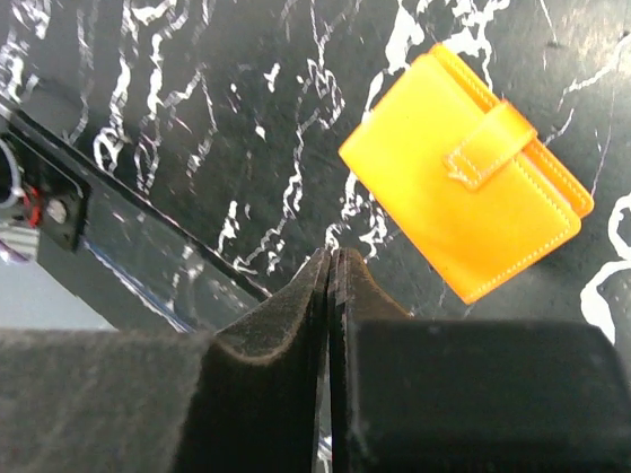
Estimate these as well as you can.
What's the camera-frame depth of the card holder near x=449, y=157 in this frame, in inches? About 8.0 inches.
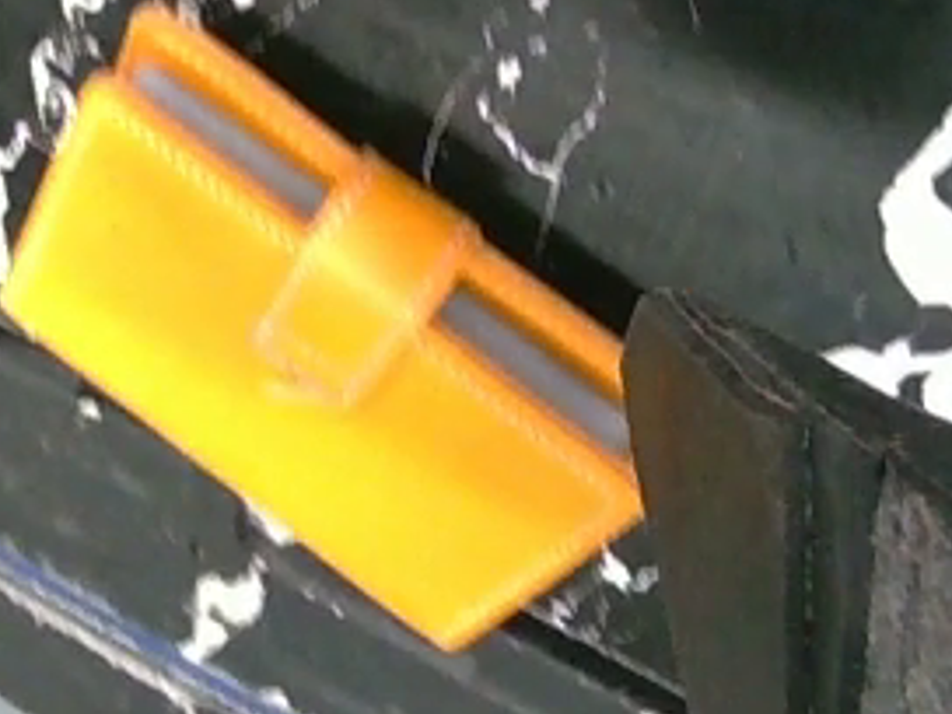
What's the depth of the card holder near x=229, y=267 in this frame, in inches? About 8.4 inches.
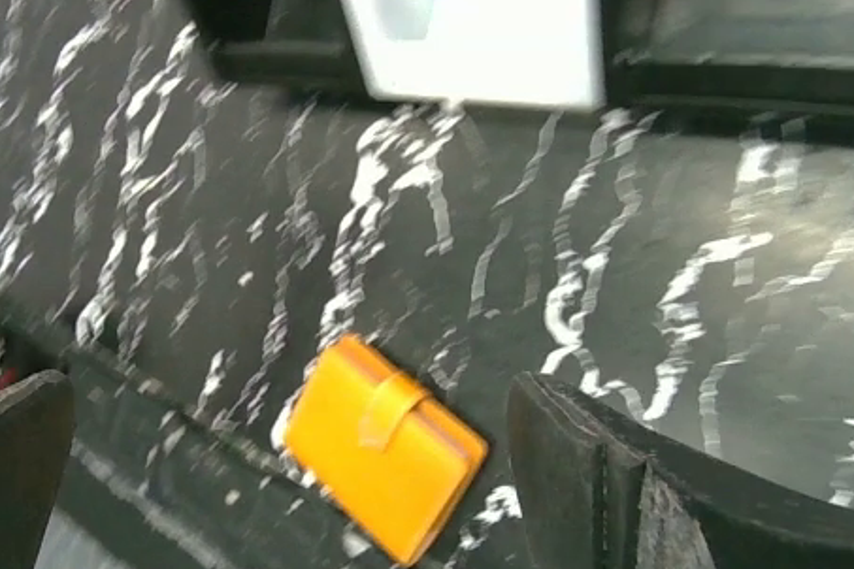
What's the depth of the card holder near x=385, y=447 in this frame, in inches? About 15.1 inches.
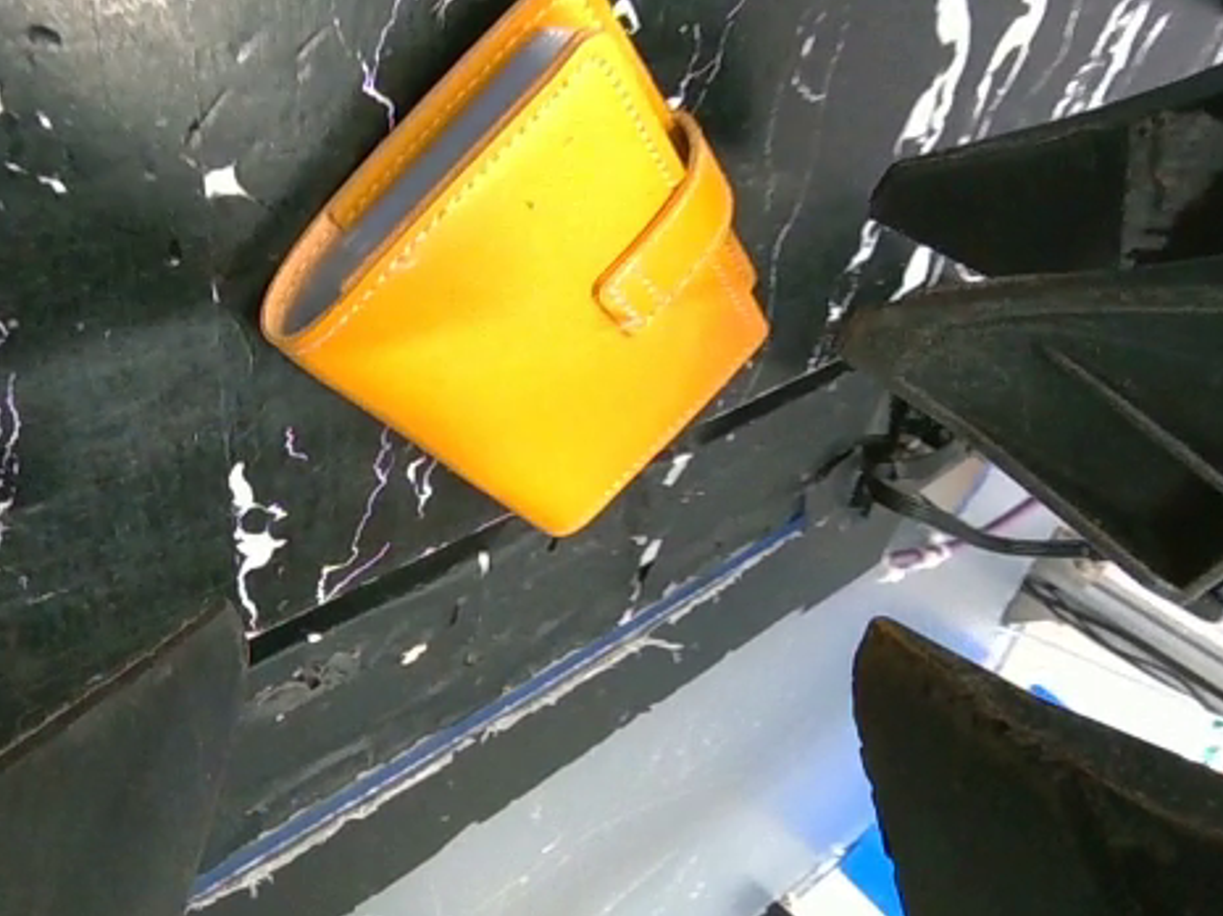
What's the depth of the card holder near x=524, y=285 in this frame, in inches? About 7.2 inches.
